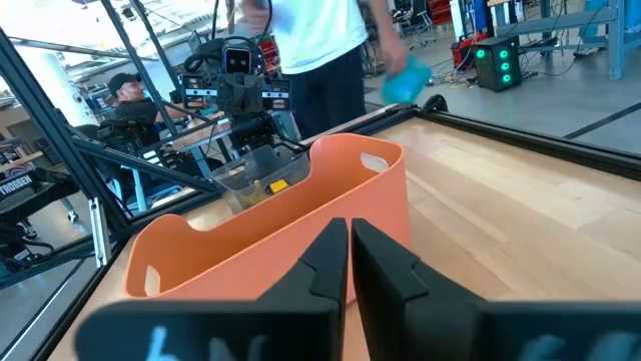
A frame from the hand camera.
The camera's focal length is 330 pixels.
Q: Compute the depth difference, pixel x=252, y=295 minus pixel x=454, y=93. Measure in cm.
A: -355.1 cm
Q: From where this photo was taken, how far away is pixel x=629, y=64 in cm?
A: 279.1 cm
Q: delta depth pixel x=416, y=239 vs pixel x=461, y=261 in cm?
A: 5.4 cm
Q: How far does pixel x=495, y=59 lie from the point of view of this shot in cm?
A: 324.1 cm
